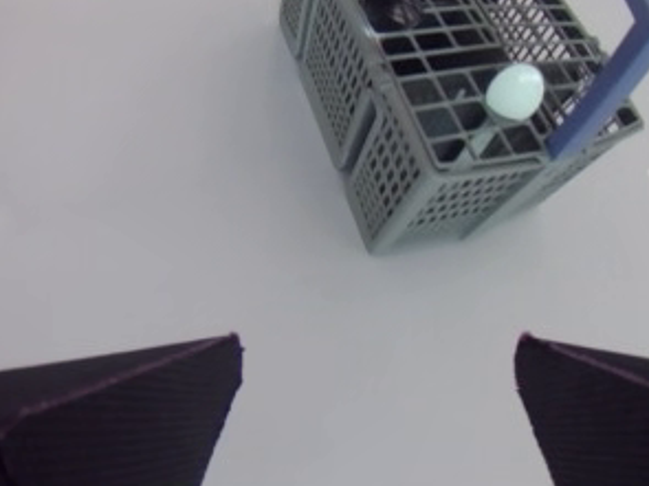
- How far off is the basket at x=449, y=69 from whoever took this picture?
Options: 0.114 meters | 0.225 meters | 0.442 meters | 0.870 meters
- 0.225 meters
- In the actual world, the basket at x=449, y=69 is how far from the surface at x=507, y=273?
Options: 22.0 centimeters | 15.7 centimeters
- 15.7 centimeters
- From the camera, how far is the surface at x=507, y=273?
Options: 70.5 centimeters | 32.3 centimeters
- 32.3 centimeters
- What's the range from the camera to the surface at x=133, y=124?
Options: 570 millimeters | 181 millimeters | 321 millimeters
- 321 millimeters
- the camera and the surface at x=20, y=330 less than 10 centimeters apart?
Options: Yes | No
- No
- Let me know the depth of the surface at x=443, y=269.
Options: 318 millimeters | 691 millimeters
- 318 millimeters
